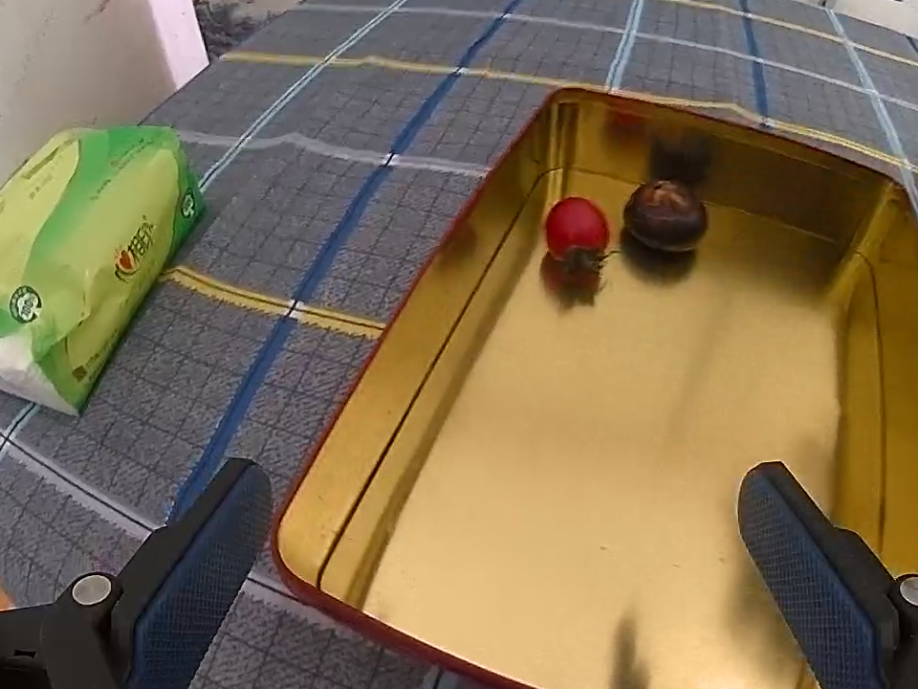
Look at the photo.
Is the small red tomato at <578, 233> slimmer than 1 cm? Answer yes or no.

no

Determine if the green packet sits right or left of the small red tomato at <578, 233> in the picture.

left

